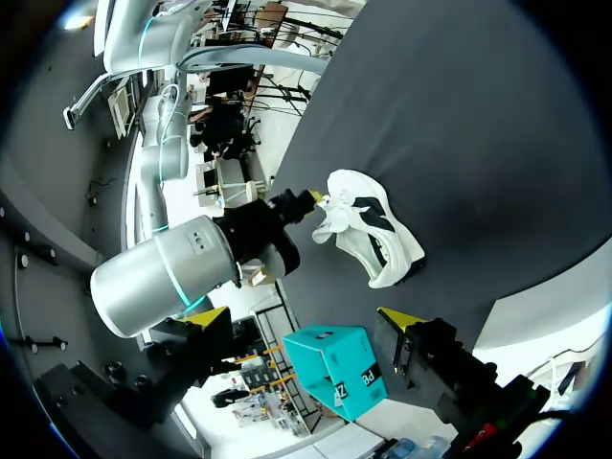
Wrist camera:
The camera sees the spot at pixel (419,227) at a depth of 34.2 centimetres.
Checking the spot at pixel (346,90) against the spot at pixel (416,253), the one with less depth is the spot at pixel (416,253).
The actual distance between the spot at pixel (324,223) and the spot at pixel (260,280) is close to 265.5 centimetres.
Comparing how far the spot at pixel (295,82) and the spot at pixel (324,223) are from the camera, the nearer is the spot at pixel (324,223).
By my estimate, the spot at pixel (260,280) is 284.7 centimetres from the camera.
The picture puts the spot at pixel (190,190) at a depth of 348.4 centimetres.
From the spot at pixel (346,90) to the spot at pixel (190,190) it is 391.6 centimetres.
